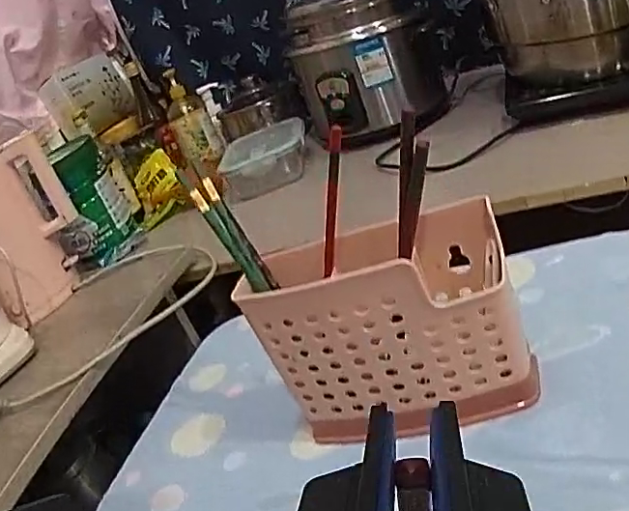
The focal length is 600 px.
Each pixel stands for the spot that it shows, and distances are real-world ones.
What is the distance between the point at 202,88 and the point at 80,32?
1.068ft

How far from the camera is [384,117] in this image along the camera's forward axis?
0.951 metres

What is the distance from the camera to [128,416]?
829 millimetres

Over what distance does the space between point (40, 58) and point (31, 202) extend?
0.490 m

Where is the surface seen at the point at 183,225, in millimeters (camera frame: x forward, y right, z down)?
(1012, -227, -52)

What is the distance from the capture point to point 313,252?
454 mm

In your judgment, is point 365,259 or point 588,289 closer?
point 365,259

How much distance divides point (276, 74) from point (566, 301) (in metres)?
1.002

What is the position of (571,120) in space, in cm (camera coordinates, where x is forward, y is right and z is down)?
(77.7, 35.8, -19.6)

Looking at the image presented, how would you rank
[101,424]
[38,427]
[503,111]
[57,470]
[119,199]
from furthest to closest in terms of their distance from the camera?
[119,199] → [503,111] → [101,424] → [57,470] → [38,427]

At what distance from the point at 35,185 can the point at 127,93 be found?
1.872 ft

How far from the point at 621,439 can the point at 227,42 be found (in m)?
1.200

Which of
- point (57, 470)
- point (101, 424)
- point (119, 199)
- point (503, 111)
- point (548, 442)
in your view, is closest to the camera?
point (548, 442)

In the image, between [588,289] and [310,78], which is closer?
[588,289]

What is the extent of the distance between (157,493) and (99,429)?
0.310 m

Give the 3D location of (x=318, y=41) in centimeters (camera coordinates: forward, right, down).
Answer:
(93.0, -0.2, -34.7)

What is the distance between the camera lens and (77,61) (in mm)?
1251

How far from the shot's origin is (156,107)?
1.227 m

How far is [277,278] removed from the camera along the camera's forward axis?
46.7cm

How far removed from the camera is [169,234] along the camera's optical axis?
0.993m

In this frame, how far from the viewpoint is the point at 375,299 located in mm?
384

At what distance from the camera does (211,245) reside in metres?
0.868
